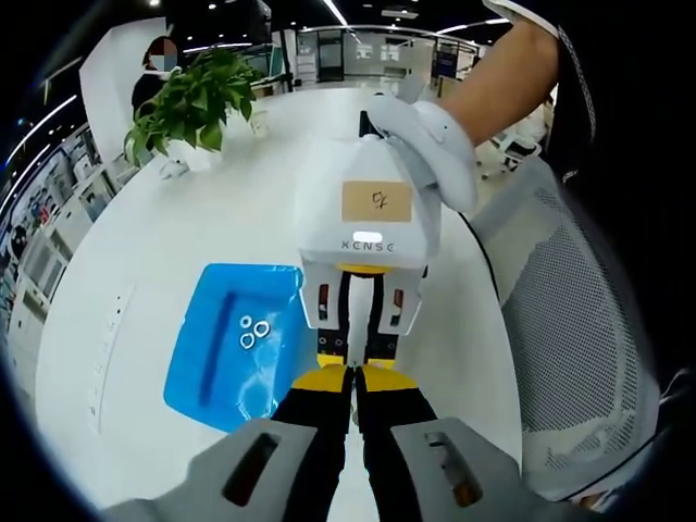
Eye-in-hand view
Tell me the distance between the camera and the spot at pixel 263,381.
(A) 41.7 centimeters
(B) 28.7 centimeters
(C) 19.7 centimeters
(C)
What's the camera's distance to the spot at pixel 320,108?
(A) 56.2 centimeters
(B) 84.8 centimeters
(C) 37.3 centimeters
(B)
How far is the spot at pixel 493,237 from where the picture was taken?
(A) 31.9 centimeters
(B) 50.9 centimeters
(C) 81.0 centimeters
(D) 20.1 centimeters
(A)
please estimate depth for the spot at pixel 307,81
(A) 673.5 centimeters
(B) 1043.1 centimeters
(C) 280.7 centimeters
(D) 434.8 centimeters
(D)
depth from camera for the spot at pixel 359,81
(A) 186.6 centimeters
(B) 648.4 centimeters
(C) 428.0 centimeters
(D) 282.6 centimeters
(C)
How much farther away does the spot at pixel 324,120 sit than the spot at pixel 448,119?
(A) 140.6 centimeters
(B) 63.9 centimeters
(B)
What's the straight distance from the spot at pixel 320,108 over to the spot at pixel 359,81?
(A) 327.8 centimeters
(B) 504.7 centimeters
(B)
